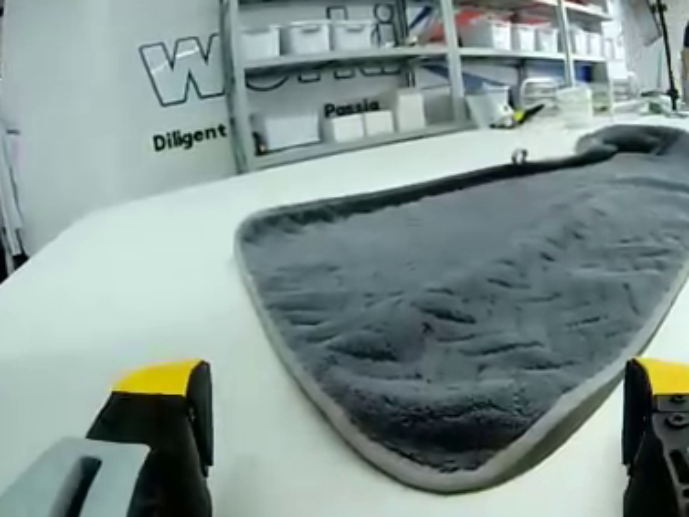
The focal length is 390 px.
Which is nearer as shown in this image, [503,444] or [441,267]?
[503,444]

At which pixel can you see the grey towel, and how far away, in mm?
[490, 280], 219 mm

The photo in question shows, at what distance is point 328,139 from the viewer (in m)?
2.572

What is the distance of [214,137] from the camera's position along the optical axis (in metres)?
2.524

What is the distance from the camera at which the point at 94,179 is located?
2191 millimetres

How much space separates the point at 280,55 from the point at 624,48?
4523mm

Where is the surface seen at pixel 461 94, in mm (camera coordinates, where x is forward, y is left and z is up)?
(2431, -799, 1141)

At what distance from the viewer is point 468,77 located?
3209mm

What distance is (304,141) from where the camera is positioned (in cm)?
248.4

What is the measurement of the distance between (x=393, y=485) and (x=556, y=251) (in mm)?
195

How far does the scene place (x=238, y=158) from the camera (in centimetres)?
254.9

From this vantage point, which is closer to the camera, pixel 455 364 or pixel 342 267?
pixel 455 364

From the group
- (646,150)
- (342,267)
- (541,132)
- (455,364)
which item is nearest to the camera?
(455,364)

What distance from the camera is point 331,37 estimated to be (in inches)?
87.85

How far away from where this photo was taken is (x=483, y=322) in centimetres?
18.2

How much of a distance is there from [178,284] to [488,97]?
2.948m

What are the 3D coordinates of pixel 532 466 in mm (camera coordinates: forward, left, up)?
(102, -56, -71)

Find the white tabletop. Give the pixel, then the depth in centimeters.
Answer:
[95,305], 29.4 centimeters

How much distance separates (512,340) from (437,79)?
334.6 cm
